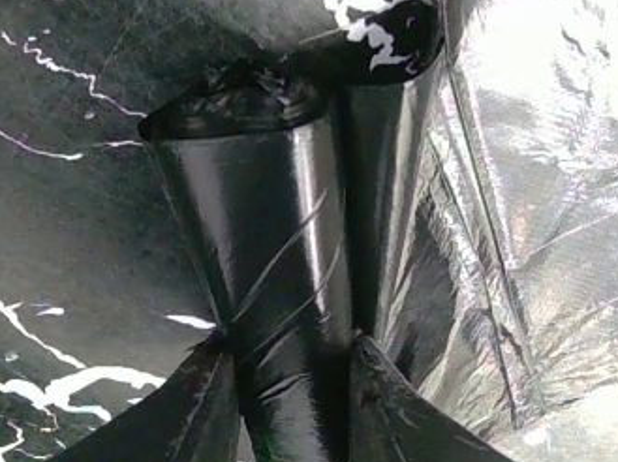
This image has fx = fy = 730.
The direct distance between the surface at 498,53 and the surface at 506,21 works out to 0.6 cm.
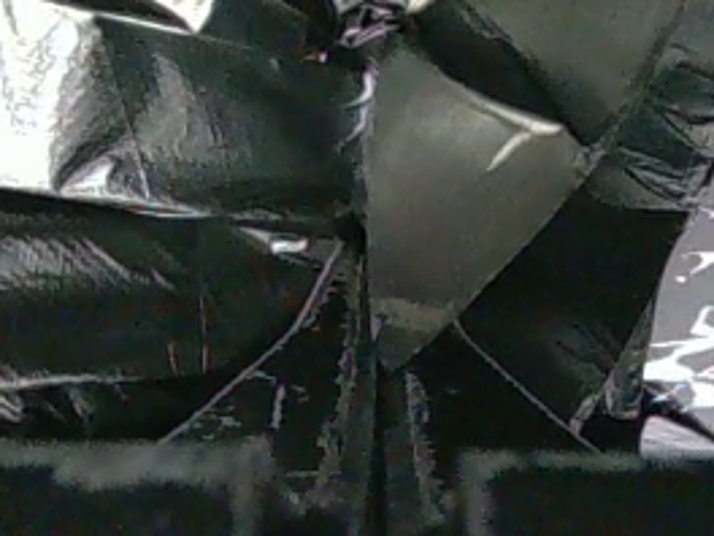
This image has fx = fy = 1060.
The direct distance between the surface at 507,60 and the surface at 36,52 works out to 5.2 cm.
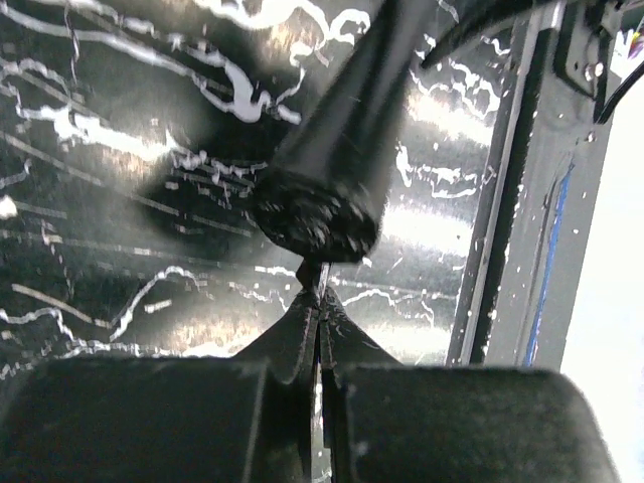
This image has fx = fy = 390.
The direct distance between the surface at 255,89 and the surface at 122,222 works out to 8.3 cm.
